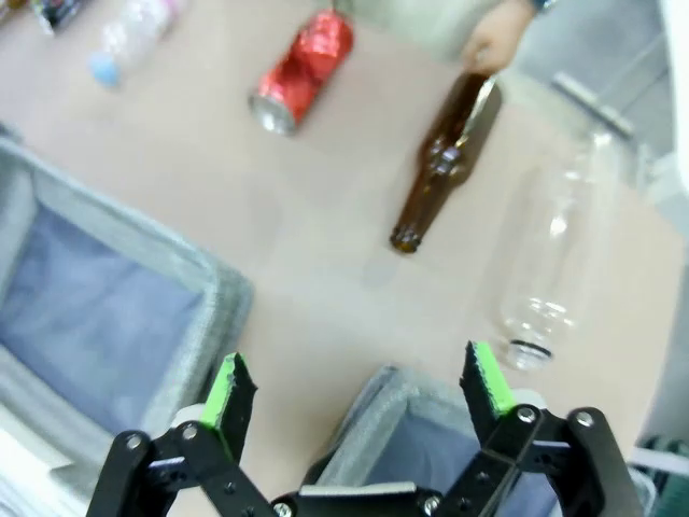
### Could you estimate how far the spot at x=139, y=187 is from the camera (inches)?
13.4

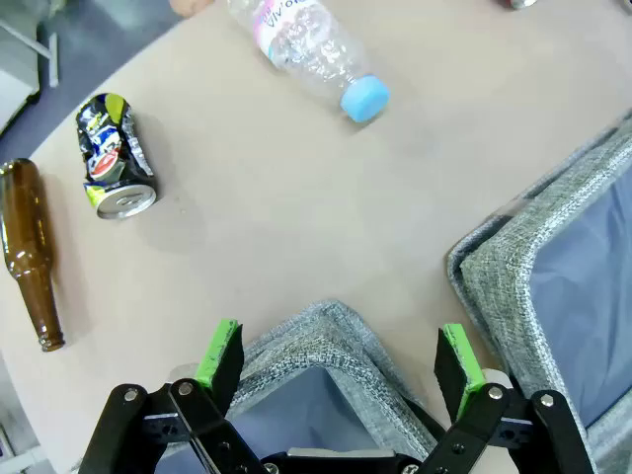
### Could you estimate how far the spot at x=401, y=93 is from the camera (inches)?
10.0

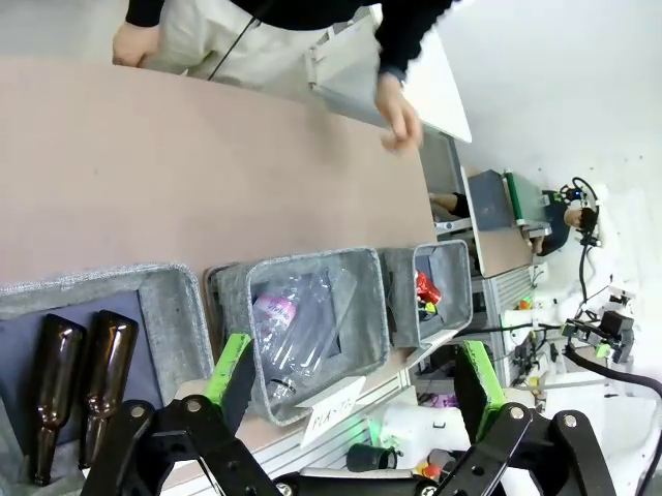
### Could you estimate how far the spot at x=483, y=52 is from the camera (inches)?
91.6

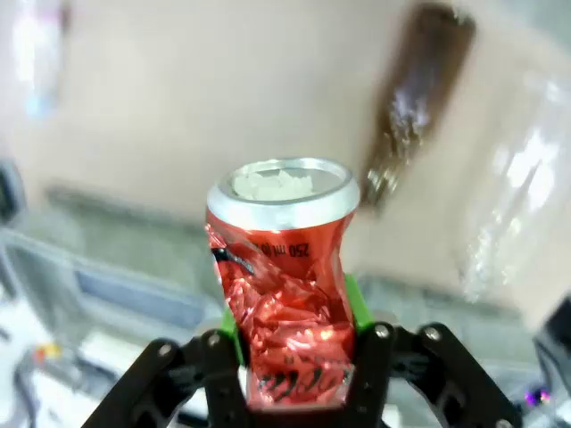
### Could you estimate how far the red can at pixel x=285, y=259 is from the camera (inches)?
4.0

